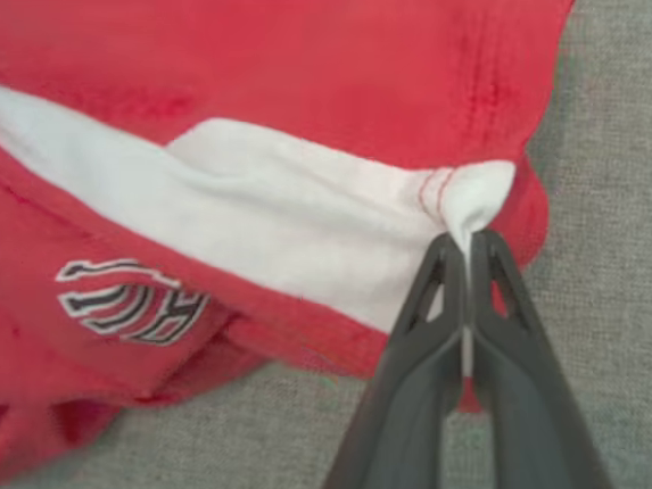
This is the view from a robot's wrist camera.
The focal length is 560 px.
**Question:** Nearer to camera: point (x=67, y=420), or point (x=191, y=333)?
a: point (x=67, y=420)
b: point (x=191, y=333)
**Answer:** b

**Question:** Is point (x=217, y=320) more distant from the camera than 200mm?
a: Yes
b: No
**Answer:** b

**Question:** Taking point (x=347, y=206) as the closer one, how much farther is point (x=58, y=454)?
a: 79mm
b: 48mm
**Answer:** b

**Question:** what depth is point (x=50, y=79) at
a: 54mm
b: 80mm
c: 171mm
d: 117mm
**Answer:** c

**Question:** Tell me the distance from the viewpoint to point (x=223, y=24).
a: 84mm
b: 164mm
**Answer:** b

**Question:** If I drew a straight line from point (x=67, y=420) to point (x=50, y=79), how long would it be?
a: 178mm
b: 92mm
**Answer:** b

